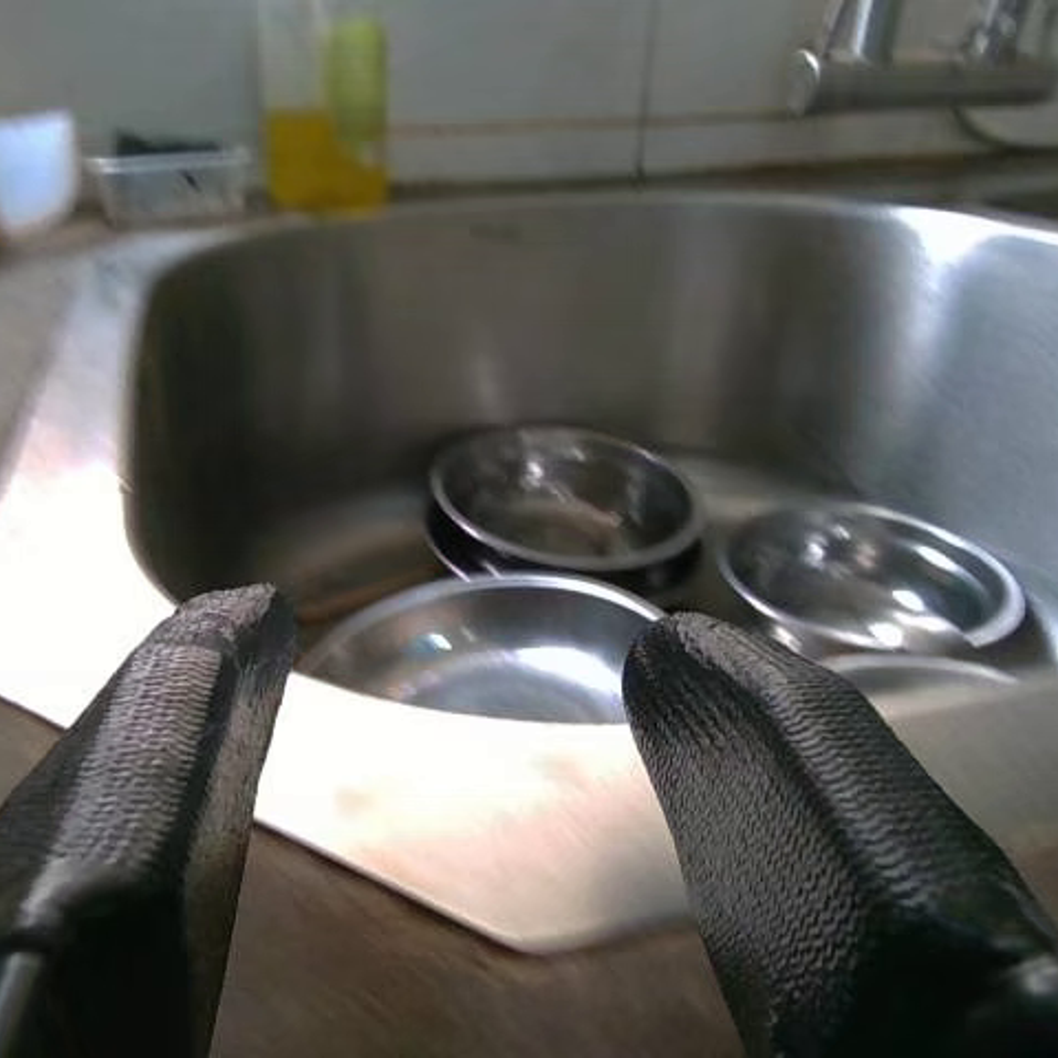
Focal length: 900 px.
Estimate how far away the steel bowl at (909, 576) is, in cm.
45.8
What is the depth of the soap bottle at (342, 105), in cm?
49.8
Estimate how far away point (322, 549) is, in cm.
52.5
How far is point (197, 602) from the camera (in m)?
0.097
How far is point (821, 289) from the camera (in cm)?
53.8
